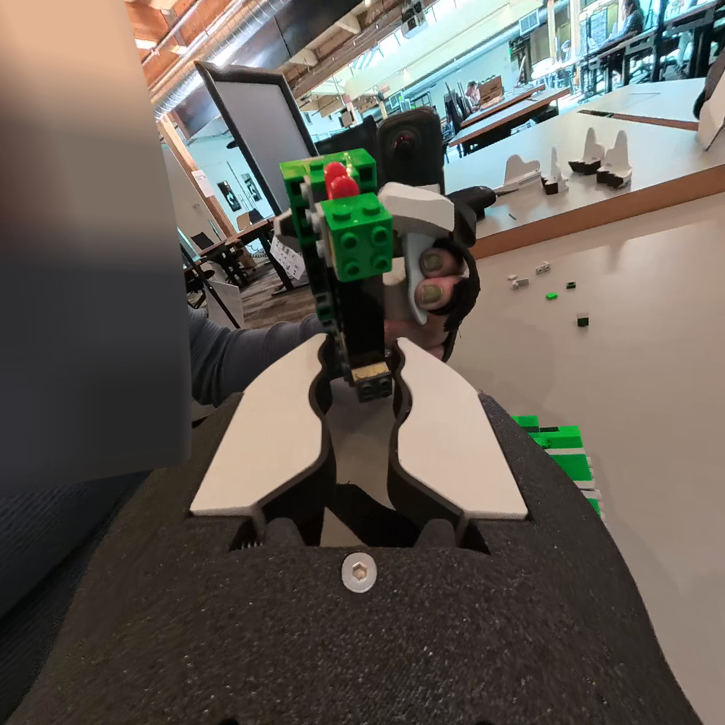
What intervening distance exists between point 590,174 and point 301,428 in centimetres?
62.9

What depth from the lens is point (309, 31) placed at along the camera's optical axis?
3.92 metres

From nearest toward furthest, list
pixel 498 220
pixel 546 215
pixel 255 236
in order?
pixel 546 215 → pixel 498 220 → pixel 255 236

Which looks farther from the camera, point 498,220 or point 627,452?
point 498,220

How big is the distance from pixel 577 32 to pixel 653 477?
23.004ft

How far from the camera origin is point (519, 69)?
186.48 inches

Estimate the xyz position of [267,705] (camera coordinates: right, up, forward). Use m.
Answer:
(-0.012, -0.042, 0.037)

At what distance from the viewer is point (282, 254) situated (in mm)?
3413

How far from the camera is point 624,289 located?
281 millimetres

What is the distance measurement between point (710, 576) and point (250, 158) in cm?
76.3

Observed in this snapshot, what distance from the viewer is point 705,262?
266mm

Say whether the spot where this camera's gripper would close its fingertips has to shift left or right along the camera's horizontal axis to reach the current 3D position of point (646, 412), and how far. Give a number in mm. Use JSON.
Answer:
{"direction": "right", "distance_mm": 173}

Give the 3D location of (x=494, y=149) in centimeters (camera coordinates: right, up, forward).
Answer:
(49.7, 80.1, 114.5)

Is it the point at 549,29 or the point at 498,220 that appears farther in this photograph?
the point at 549,29

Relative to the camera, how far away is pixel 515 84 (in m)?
4.72

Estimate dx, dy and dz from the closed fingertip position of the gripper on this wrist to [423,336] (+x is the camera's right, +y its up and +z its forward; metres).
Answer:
(0.039, 0.007, 0.049)

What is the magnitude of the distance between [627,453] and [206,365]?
0.38 meters

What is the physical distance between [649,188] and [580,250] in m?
0.10

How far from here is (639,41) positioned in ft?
12.11

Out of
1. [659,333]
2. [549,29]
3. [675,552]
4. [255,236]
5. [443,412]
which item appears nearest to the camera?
[443,412]

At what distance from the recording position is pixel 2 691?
7.71 inches

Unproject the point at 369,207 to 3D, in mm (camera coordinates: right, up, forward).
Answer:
(2, 43, 85)

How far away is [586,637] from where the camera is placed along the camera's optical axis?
0.04m

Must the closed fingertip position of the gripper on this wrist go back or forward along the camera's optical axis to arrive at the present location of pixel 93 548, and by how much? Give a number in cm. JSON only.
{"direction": "forward", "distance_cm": 10.9}

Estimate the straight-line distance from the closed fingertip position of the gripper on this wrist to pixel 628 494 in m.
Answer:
0.16

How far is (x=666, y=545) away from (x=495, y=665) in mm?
157

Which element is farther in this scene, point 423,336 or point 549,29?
point 549,29
